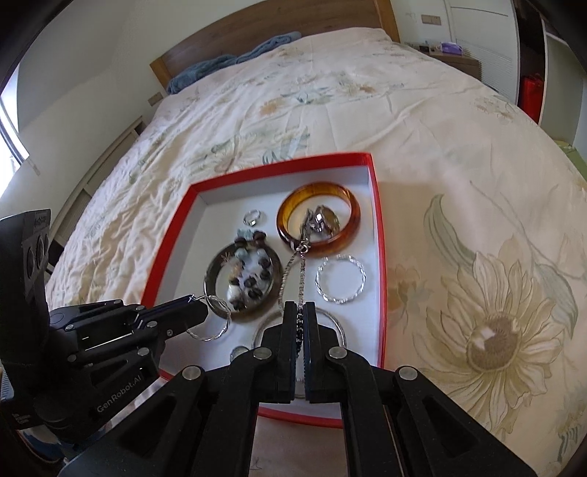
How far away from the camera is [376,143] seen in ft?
0.75

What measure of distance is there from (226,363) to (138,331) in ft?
0.27

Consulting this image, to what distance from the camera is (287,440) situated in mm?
113

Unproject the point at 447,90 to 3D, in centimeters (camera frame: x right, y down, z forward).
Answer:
(27.4, -29.5, 27.1)

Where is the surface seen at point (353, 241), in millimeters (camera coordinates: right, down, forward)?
(44, -7, 181)

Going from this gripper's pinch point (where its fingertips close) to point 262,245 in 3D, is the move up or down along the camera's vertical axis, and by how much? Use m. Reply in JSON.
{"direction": "up", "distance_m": 0.040}

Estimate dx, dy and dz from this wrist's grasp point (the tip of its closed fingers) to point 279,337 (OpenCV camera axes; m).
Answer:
(-0.009, 0.000, -0.040)

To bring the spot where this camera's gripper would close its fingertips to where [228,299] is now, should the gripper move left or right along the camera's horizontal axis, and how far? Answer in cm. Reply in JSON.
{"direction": "left", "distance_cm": 6.0}

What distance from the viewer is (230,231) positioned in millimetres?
231

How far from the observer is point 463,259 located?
5.56 inches

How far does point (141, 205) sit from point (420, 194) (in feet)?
1.53

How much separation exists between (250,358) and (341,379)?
3.3 centimetres

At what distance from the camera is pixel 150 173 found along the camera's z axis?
40.5 centimetres

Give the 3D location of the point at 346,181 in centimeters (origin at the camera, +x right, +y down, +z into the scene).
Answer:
(4.4, -6.5, 20.6)

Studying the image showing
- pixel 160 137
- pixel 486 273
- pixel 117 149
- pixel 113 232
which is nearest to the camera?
pixel 486 273

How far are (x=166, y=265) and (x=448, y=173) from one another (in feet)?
0.99

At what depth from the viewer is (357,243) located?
0.18 meters

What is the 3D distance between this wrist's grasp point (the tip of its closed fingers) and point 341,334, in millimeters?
40

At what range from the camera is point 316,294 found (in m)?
0.17

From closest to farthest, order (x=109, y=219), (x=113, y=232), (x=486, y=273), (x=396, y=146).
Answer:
1. (x=486, y=273)
2. (x=396, y=146)
3. (x=113, y=232)
4. (x=109, y=219)

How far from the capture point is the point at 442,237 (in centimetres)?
15.7

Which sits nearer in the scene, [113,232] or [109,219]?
[113,232]

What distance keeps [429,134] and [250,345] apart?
0.954 feet

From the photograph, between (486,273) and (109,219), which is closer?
(486,273)

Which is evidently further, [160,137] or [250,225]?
[160,137]

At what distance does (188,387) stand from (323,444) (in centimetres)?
11.1

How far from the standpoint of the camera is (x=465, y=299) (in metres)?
0.13
